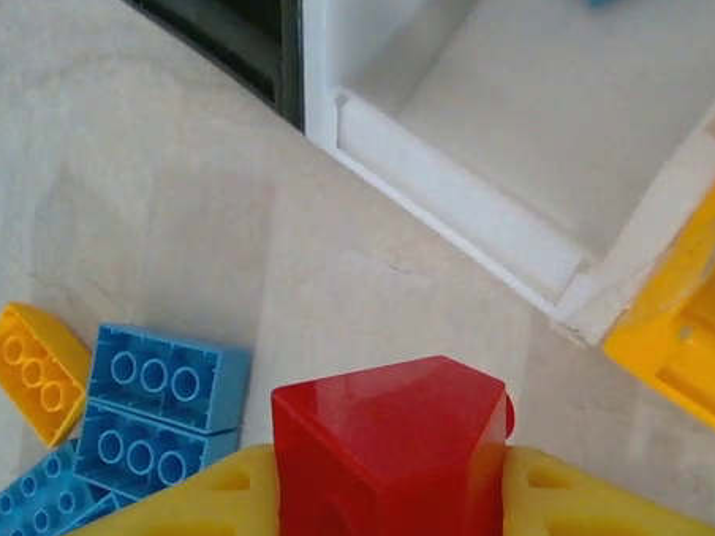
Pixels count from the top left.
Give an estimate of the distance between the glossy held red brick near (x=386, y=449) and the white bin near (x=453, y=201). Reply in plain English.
roughly 12.4 cm
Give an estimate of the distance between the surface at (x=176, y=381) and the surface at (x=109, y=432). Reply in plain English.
roughly 4.0 cm
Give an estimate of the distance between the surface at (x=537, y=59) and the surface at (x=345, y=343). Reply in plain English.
roughly 12.8 cm
